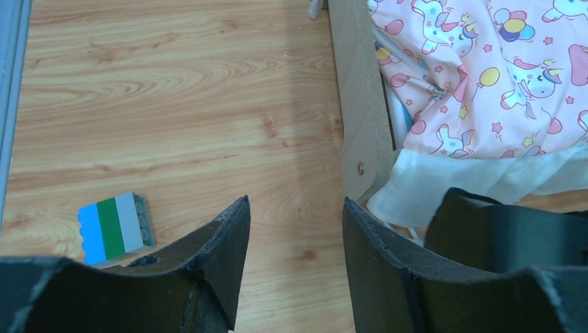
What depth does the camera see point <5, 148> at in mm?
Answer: 370 mm
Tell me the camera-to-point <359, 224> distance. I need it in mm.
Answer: 109 mm
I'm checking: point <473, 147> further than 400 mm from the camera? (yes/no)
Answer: no
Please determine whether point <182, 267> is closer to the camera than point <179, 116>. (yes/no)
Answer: yes
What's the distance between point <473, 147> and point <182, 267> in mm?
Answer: 245 mm
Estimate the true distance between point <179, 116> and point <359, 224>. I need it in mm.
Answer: 350 mm
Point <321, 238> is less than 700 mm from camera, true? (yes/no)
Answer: yes
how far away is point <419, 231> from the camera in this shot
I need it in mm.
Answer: 359 mm
